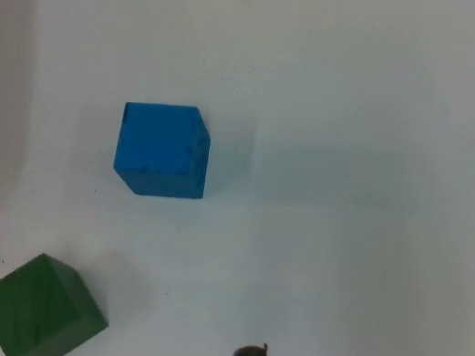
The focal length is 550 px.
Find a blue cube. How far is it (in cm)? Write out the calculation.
Pixel: (163, 149)
Edges: (117, 146), (208, 154)
Size in the image = sqrt((208 - 117)^2 + (154 - 146)^2) = 91 px
Actual size: about 6.5 cm
Depth = focal length * actual size / size in the image = 550 * 6.5 / 91 = 39.3 cm
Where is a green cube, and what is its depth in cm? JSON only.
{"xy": [43, 309], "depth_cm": 34.2}
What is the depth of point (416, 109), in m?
0.43
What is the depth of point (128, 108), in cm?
38.2
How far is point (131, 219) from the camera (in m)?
0.41
